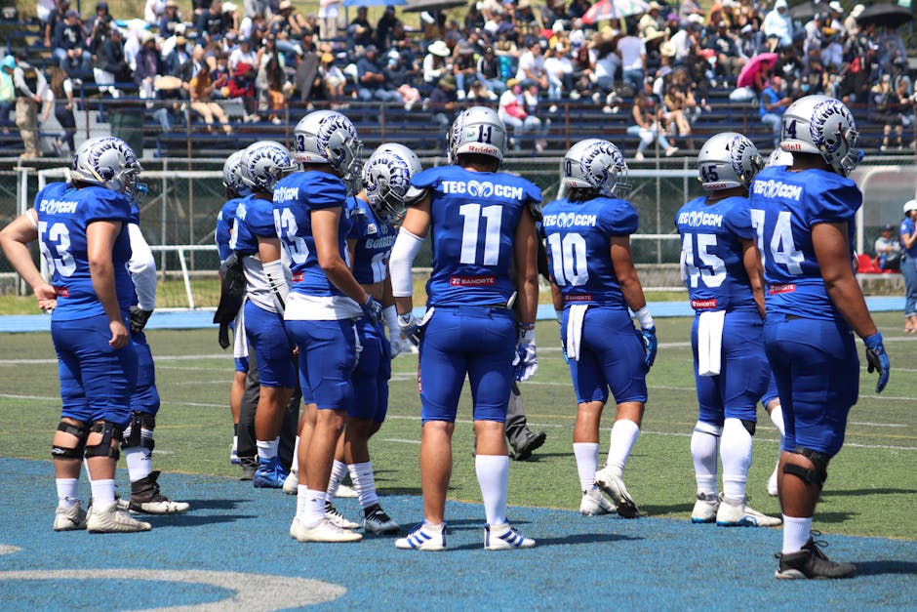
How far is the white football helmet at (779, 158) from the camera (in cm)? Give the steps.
Opposite edges: (766, 163), (792, 162)
True size ≈ 16.1 cm
Apparent size = √((792 − 766)² + (163 − 162)²) = 26 px
Focal length ≈ 2960 px
Distance = focal length × true size ÷ apparent size = 2960 × 16.1 ÷ 26 = 1832.9 cm
